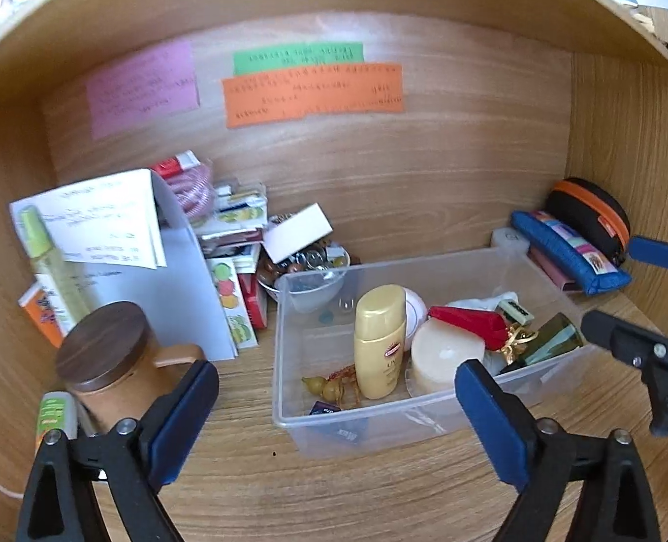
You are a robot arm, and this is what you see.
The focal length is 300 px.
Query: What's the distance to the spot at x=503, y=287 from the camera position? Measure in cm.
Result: 32cm
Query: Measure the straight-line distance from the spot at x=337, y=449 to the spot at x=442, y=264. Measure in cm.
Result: 20cm
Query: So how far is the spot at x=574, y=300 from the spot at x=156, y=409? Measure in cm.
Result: 45cm
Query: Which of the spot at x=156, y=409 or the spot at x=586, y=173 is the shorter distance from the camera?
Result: the spot at x=156, y=409
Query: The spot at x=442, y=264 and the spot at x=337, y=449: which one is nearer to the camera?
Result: the spot at x=337, y=449
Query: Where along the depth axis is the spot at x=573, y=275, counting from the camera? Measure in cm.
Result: 30cm
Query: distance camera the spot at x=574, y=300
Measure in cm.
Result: 32cm
